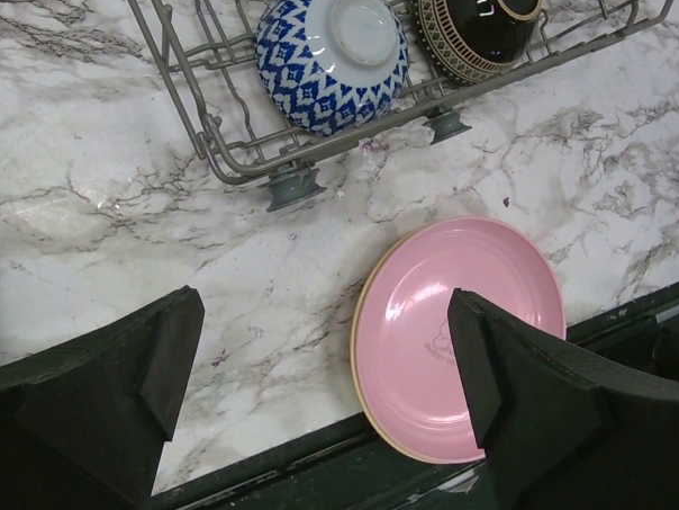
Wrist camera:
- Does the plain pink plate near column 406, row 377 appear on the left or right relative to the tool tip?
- right
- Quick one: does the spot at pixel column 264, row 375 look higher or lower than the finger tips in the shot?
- lower
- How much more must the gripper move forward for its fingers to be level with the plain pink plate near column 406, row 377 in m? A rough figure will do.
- 0.07 m
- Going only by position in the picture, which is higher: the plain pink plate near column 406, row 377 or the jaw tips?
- the jaw tips
